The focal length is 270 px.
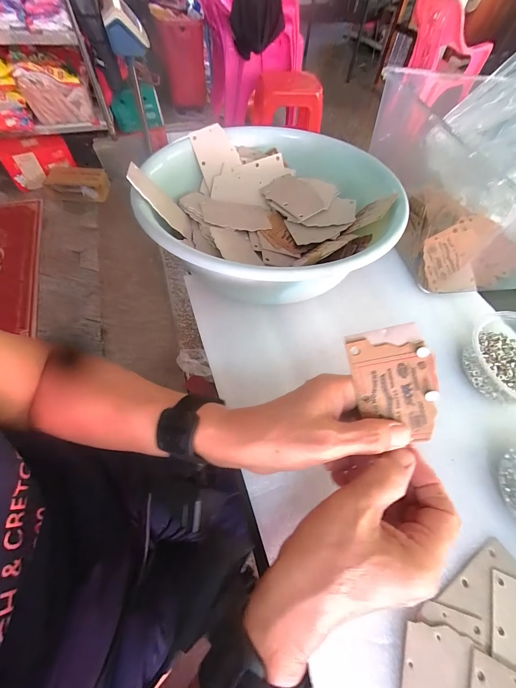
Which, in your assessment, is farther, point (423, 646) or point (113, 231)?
point (113, 231)

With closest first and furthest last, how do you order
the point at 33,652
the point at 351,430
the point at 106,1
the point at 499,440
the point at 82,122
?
the point at 351,430, the point at 33,652, the point at 499,440, the point at 106,1, the point at 82,122

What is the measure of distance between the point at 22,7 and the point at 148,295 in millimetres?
1292

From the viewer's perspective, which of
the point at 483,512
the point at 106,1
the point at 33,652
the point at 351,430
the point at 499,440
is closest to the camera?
the point at 351,430

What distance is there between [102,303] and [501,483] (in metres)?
1.423

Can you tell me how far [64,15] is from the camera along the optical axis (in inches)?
46.85

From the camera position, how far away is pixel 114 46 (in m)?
1.242

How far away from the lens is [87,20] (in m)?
1.186

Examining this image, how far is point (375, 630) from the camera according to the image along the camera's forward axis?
0.664ft

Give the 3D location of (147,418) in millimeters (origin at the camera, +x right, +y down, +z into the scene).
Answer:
(-90, 61, 224)

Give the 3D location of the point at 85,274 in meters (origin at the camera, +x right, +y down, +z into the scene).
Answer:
(-0.837, -0.339, 1.332)

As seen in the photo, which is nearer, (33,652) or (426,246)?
(33,652)

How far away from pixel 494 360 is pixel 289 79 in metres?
1.813

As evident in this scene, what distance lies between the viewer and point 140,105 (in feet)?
4.928

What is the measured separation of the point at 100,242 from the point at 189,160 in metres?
1.287

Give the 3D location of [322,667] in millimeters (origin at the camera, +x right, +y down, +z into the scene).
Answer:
(45, 228, 194)

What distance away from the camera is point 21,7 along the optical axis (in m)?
1.156

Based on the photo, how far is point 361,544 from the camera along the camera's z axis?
0.500 ft

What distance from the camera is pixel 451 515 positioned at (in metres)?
0.170

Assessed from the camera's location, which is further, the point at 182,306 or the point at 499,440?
the point at 182,306

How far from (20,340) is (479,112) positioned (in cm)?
62.7

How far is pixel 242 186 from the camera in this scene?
383 millimetres

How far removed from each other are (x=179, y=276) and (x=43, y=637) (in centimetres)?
127.3
